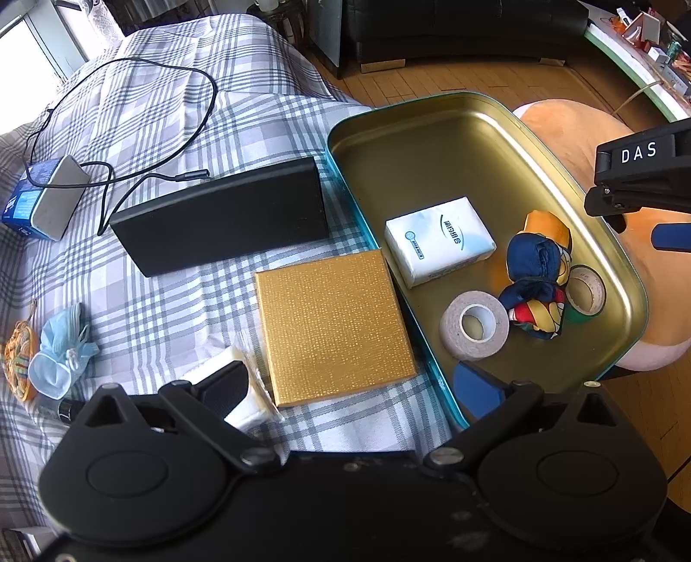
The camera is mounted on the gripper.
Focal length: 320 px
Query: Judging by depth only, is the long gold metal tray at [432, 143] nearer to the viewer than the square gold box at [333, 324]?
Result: no
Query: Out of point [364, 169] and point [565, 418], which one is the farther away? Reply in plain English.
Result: Point [364, 169] is further.
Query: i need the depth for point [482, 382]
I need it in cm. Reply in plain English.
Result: Roughly 10.6 cm.
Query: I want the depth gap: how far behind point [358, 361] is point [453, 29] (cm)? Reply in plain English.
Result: Approximately 58.0 cm.
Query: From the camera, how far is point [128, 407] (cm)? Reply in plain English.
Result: Close to 6.7 cm.
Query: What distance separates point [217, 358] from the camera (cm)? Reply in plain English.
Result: Close to 19.1 cm.
